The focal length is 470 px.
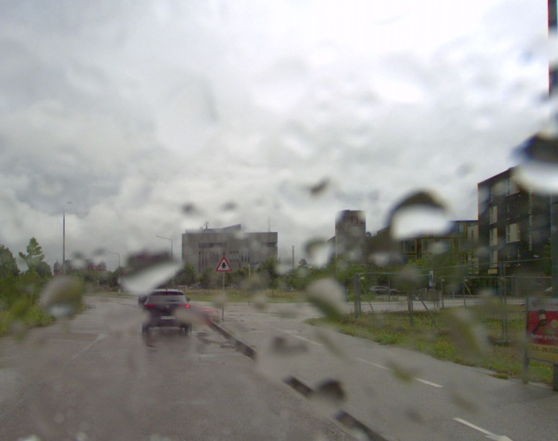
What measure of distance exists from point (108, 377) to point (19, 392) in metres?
1.64

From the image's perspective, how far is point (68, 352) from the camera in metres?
10.3

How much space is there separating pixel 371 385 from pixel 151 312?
380 inches

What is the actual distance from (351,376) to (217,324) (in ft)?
35.9

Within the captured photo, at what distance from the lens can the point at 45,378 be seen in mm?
7214

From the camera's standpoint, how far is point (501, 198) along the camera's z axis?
72293 mm

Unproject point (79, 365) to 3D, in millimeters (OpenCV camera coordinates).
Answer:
(-3921, 2808, 8383)

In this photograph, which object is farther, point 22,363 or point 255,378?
point 22,363

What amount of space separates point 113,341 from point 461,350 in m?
8.76

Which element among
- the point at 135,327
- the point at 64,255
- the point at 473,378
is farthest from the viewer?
the point at 64,255

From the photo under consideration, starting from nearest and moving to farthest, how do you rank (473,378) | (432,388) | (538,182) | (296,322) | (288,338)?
1. (432,388)
2. (473,378)
3. (288,338)
4. (296,322)
5. (538,182)

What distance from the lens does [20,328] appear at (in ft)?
52.7

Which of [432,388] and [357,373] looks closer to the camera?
[432,388]

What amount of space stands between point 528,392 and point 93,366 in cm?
691

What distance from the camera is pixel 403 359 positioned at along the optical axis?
9.79m

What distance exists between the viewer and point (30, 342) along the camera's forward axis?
11972 mm

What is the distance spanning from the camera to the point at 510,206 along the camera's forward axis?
231 ft

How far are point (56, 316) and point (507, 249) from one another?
204 ft

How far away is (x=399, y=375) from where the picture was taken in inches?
312

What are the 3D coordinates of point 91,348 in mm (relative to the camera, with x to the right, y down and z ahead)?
(-4938, 3288, 11321)

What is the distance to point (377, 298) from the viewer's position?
168 feet

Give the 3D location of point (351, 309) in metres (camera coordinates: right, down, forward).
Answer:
(2.51, 3.36, 18.56)

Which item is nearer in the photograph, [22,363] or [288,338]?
[22,363]
